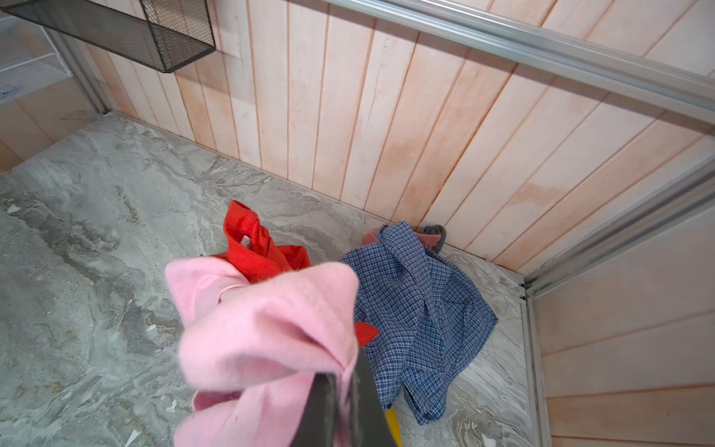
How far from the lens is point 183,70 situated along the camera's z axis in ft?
1.778

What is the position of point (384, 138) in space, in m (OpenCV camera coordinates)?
(0.084, -0.146, 0.481)

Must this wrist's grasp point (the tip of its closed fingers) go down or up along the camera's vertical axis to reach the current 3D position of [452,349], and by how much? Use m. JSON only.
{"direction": "down", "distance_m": 0.149}

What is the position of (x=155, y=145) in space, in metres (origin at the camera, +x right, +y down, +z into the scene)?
(-0.464, -0.173, 0.626)

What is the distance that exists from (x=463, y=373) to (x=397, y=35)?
0.515 m

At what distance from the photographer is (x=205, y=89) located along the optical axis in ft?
1.820

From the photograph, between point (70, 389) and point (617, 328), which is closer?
point (70, 389)

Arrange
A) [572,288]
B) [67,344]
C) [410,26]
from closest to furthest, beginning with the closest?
[410,26]
[67,344]
[572,288]

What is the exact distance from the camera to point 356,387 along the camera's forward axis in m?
0.071

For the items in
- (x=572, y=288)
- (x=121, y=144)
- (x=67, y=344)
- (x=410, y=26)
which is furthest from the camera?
(x=121, y=144)

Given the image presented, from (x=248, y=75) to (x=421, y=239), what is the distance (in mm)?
470

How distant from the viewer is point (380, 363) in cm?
31.1

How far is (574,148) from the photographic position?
0.377m

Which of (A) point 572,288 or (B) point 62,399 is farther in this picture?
(A) point 572,288

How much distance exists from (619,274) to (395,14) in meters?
0.524

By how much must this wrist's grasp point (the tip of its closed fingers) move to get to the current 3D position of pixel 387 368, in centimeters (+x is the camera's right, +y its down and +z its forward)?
(5.9, 12.0, 21.0)

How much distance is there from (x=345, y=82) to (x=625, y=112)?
39.3 centimetres

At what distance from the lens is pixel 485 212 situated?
0.508m

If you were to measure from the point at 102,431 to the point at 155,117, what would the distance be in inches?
25.61

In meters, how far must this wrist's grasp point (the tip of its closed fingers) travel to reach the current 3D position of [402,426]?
0.375

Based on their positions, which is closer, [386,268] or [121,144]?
[386,268]

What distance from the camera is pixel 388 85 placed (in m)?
0.416

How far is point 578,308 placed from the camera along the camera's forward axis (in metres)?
0.464

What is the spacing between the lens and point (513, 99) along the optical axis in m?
0.364

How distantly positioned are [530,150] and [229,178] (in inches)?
23.72

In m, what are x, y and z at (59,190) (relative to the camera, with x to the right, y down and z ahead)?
(-0.586, -0.056, 0.520)

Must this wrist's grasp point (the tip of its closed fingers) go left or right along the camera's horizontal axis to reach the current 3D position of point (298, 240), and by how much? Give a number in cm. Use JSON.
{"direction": "left", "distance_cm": 8.8}
